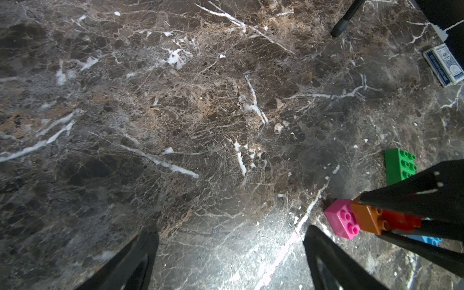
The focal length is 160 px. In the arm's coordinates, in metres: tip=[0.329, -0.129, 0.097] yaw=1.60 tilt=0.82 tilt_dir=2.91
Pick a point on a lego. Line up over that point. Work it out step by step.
Lego: at (369, 218)
Where the gripper would land: (207, 217)
Error right in the picture ≈ 0.171 m
Error up in the picture ≈ -0.002 m
Picture right, in the arm's axes = (cos(yaw), sin(yaw)) = (cos(1.60), sin(1.60)) = (-0.029, 1.000)
Picture up, in the arm's axes = (-sin(yaw), cos(yaw)) = (-1.000, -0.029)
Move = error right × picture right + error up × picture up = 0.171 × (-0.029, 1.000) + (-0.002) × (-1.000, -0.029) = (-0.003, 0.171) m
Goal = tip + move = (0.329, -0.129) + (-0.003, 0.171) = (0.326, 0.042) m
Length of the move = √((-0.003)² + 0.171²) = 0.171 m
Lined up already (within 0.02 m)? 0.171 ≥ 0.02, so no
